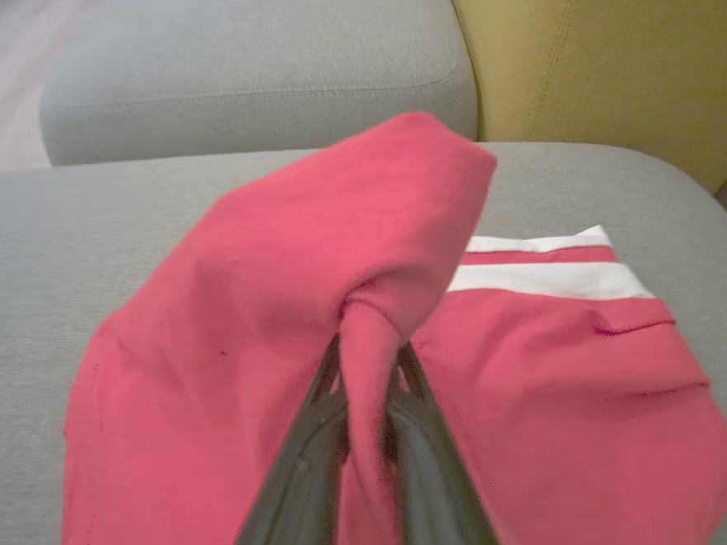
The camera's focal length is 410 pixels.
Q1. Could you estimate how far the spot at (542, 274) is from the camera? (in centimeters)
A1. 22.2cm

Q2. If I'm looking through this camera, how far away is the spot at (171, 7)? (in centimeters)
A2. 56.3cm

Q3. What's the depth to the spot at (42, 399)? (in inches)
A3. 8.4in

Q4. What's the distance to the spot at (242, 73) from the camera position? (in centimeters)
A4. 49.0cm

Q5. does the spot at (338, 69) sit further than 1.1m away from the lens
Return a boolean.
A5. False

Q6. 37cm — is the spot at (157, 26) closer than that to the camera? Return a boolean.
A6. False

